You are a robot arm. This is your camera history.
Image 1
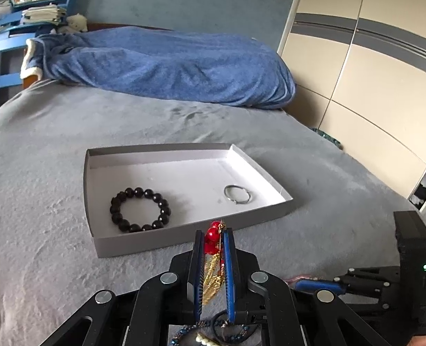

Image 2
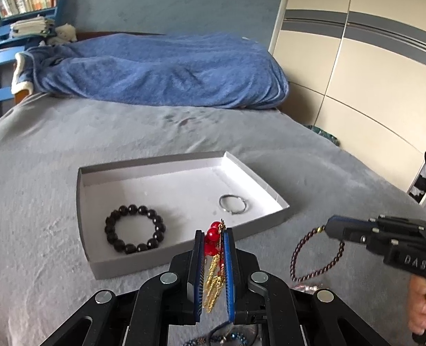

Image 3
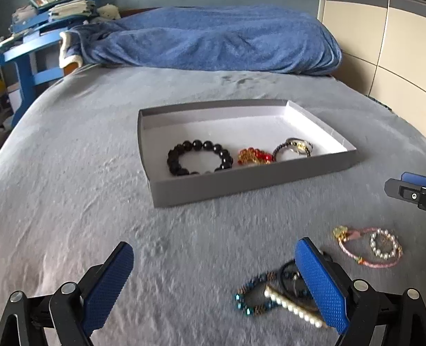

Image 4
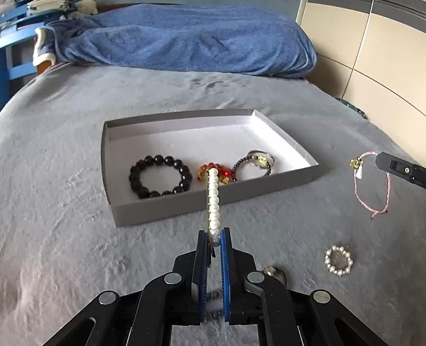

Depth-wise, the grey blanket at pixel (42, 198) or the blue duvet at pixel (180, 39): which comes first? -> The grey blanket.
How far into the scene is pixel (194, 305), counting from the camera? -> 0.066 m.
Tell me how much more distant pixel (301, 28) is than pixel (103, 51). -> 0.208 m.
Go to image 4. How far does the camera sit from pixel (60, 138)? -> 0.313 m.
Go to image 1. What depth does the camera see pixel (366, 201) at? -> 0.472 m.
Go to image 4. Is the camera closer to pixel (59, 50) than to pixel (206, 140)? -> No.
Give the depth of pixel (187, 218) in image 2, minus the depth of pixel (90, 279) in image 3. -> 0.232 m.
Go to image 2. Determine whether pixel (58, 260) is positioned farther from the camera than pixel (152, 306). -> Yes.
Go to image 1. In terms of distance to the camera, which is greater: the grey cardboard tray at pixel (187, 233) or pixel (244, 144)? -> Pixel (244, 144).
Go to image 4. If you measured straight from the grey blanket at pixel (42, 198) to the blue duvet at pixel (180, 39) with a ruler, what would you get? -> 0.860 m.
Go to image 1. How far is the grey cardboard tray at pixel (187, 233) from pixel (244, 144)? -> 0.390 m.
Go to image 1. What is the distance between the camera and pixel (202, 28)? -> 1.489 m.
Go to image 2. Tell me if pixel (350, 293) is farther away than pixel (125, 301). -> Yes.
